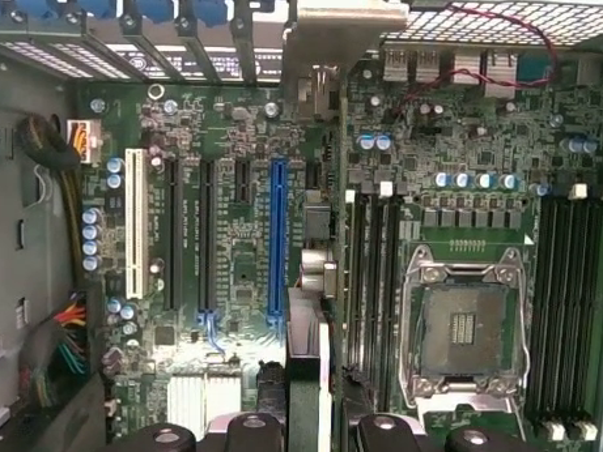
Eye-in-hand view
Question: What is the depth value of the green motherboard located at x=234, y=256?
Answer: About 12.1 inches.

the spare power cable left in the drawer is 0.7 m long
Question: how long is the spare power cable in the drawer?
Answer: 0.7 m

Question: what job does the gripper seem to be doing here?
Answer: working on a computer's insides

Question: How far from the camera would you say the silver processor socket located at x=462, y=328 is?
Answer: Close to 12.6 inches.

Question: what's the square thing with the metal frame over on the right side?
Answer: a cpu socket

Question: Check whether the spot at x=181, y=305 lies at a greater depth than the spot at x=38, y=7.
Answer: Yep.

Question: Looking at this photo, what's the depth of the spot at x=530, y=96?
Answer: The camera is 12.2 inches from the spot at x=530, y=96.

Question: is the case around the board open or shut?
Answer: it's open, with the insides showing.

